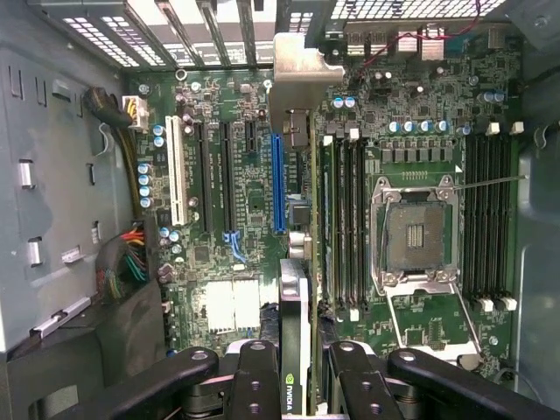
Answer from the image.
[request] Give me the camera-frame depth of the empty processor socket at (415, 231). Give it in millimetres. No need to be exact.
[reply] It's 294 mm away.
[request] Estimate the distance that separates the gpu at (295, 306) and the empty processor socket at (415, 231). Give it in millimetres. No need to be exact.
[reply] Roughly 195 mm.
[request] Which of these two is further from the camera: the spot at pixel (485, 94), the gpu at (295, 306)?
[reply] The farther one is the spot at pixel (485, 94).
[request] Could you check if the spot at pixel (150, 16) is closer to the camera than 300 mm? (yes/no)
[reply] Yes.
